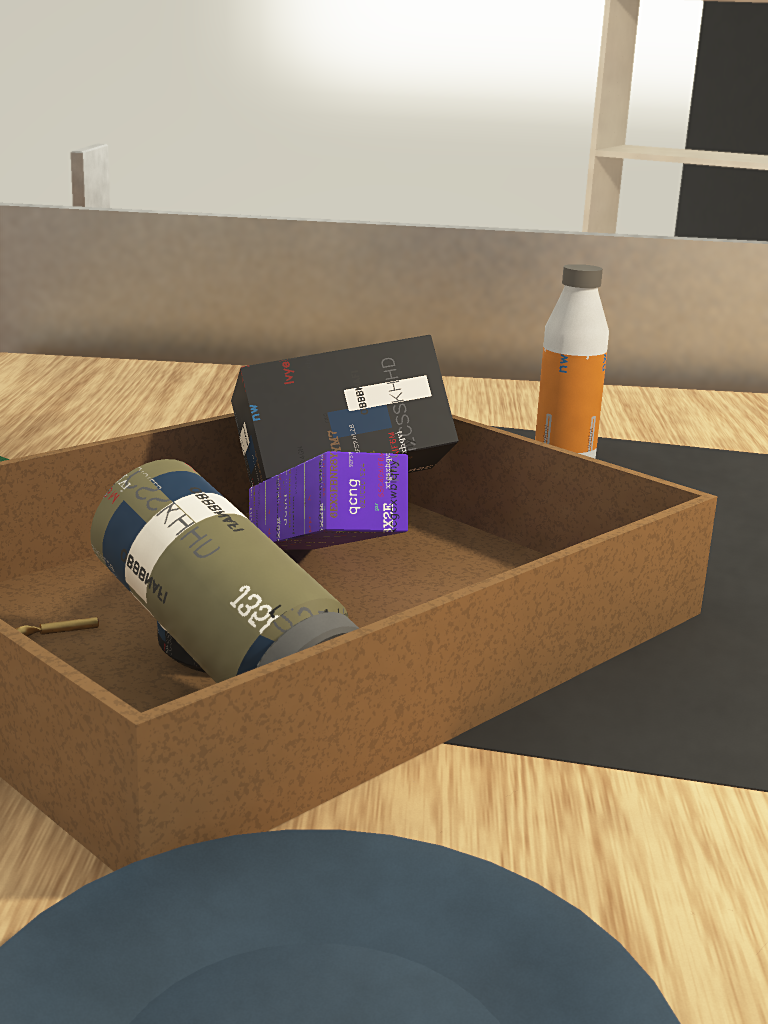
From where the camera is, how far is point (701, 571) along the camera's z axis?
0.74 metres

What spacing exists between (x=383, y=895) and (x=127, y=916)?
95mm

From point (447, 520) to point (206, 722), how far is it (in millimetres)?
412

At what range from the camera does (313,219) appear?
1.28 metres

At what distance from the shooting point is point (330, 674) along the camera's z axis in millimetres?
530

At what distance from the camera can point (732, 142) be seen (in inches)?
214.16

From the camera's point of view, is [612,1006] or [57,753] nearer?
[612,1006]

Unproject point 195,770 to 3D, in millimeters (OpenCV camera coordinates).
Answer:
(-73, 101, 489)

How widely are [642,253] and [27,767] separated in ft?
3.00

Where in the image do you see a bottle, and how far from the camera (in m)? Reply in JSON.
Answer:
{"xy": [574, 364], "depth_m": 0.968}

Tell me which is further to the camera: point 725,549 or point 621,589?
point 725,549

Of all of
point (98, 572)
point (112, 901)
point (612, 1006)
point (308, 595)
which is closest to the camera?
point (612, 1006)

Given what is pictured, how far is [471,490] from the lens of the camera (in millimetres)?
859

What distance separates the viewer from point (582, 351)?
96.4 centimetres

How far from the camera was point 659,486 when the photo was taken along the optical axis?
748mm

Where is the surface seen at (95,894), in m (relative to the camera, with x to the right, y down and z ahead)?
(-0.106, 0.140, 0.460)

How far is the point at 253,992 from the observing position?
0.43m

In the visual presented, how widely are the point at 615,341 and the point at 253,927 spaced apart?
94.2cm
